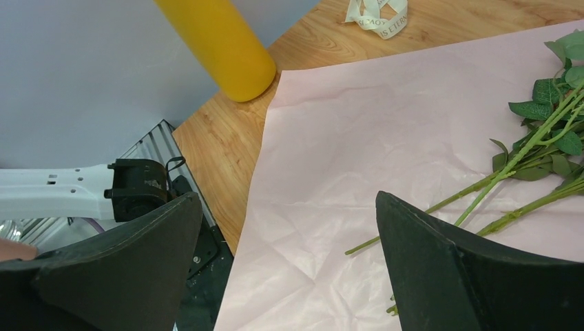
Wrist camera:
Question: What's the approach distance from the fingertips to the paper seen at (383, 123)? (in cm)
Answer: about 24.1 centimeters

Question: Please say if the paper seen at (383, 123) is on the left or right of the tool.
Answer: right

